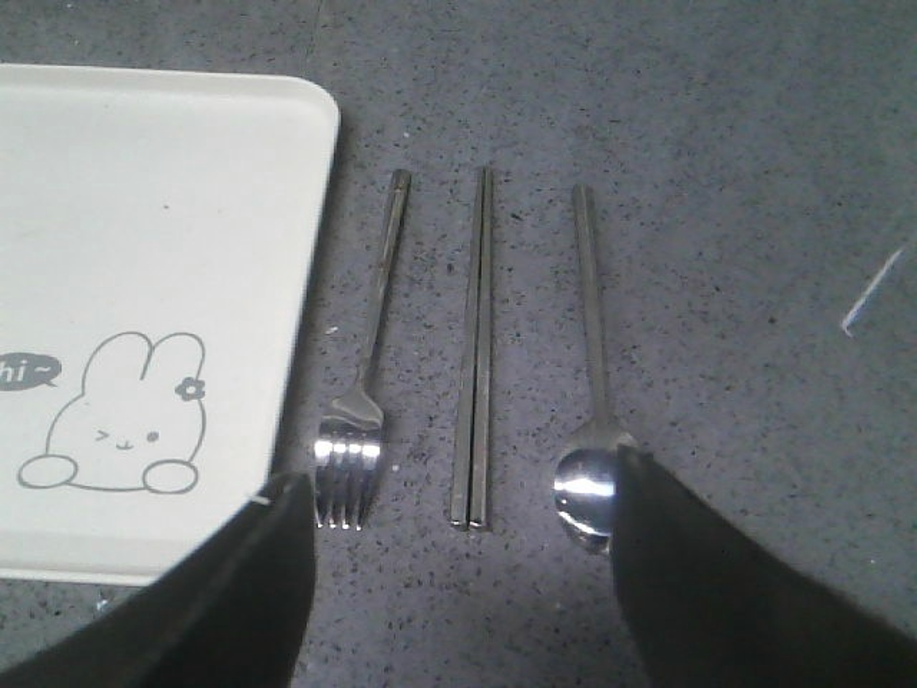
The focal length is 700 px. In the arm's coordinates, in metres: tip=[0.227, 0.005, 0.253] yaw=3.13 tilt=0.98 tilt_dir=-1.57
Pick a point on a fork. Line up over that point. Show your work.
Fork: at (348, 445)
Spot straight below the gripper: (486, 677)
Gap right in the image ≈ -0.051 m
Gap up in the image ≈ 0.082 m
Image right, in the arm's axes = (cos(yaw), sin(yaw)) = (cos(3.13), sin(3.13)) = (-1.000, 0.012)
Image up, in the arm's axes = (-sin(yaw), cos(yaw)) = (-0.012, -1.000)
Move = gap right * image right + gap up * image up = -0.051 * (-1.000, 0.012) + 0.082 * (-0.012, -1.000) = (0.050, -0.083) m
Target = tip + move = (0.227, 0.005) + (0.050, -0.083) = (0.277, -0.078) m
Length of the move = sqrt(0.050^2 + (-0.083)^2) = 0.097 m
Lined up before moving (within 0.02 m)? 0.097 >= 0.02, so no
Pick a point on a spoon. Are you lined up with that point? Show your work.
Spoon: at (583, 479)
Spot straight below the gripper: (486, 677)
Gap right in the image ≈ 0.040 m
Gap up in the image ≈ 0.067 m
Image right, in the arm's axes = (cos(yaw), sin(yaw)) = (cos(3.13), sin(3.13)) = (-1.000, 0.012)
Image up, in the arm's axes = (-sin(yaw), cos(yaw)) = (-0.012, -1.000)
Move = gap right * image right + gap up * image up = 0.040 * (-1.000, 0.012) + 0.067 * (-0.012, -1.000) = (-0.041, -0.067) m
Target = tip + move = (0.227, 0.005) + (-0.041, -0.067) = (0.186, -0.062) m
Length of the move = sqrt((-0.041)^2 + (-0.067)^2) = 0.079 m
Lined up (within 0.02 m)? 0.079 >= 0.02, so no
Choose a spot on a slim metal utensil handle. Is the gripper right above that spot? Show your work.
Slim metal utensil handle: at (399, 185)
Spot straight below the gripper: (486, 677)
Gap right in the image ≈ -0.036 m
Gap up in the image ≈ 0.225 m
Image right, in the arm's axes = (cos(yaw), sin(yaw)) = (cos(3.13), sin(3.13)) = (-1.000, 0.012)
Image up, in the arm's axes = (-sin(yaw), cos(yaw)) = (-0.012, -1.000)
Move = gap right * image right + gap up * image up = -0.036 * (-1.000, 0.012) + 0.225 * (-0.012, -1.000) = (0.033, -0.225) m
Target = tip + move = (0.227, 0.005) + (0.033, -0.225) = (0.260, -0.220) m
Length of the move = sqrt(0.033^2 + (-0.225)^2) = 0.227 m
Lined up (within 0.02 m)? 0.227 >= 0.02, so no
